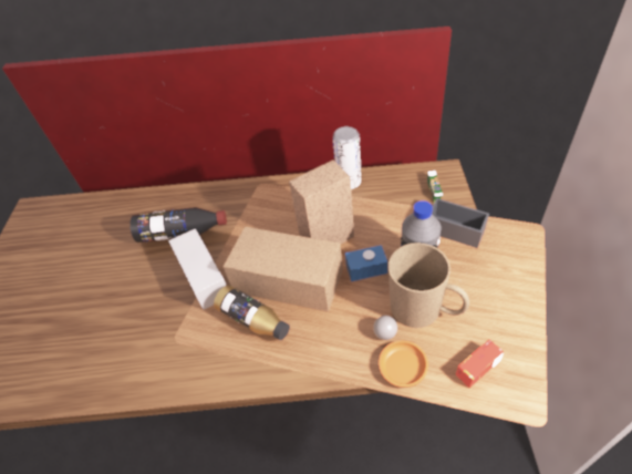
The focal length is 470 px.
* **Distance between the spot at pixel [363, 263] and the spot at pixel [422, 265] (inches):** 4
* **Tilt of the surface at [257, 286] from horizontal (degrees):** 90
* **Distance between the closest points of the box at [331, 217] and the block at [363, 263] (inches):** 2
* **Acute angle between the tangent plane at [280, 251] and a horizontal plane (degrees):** 0
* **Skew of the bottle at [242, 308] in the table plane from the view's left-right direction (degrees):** 35
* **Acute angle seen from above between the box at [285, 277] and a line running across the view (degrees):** 18
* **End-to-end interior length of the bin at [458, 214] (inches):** 4
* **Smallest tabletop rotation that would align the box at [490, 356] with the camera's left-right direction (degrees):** 36
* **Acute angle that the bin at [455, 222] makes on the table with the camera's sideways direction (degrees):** 29
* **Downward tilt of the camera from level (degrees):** 49
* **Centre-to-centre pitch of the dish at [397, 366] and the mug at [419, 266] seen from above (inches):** 5
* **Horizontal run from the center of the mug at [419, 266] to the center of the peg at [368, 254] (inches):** 5
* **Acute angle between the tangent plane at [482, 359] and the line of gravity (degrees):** 90
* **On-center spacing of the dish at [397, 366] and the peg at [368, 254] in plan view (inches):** 8
